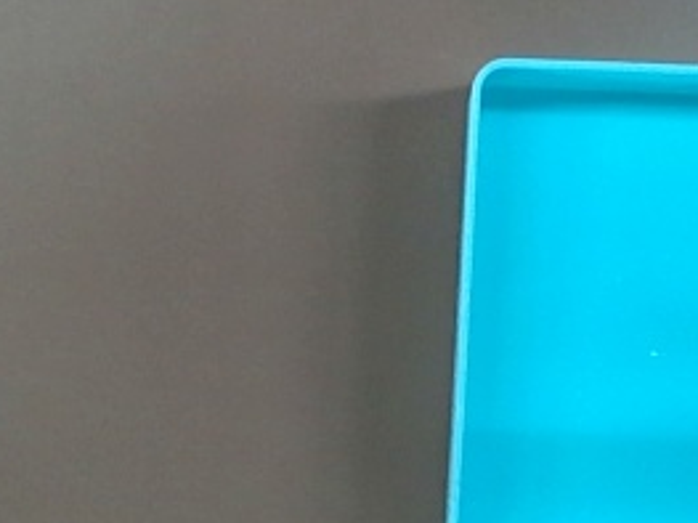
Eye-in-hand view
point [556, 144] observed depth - 56.3 cm.
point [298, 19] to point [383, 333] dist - 17.9 cm.
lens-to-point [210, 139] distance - 56.3 cm.
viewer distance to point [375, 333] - 58.1 cm.
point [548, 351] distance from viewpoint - 58.2 cm.
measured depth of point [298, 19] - 55.3 cm.
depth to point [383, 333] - 58.1 cm.
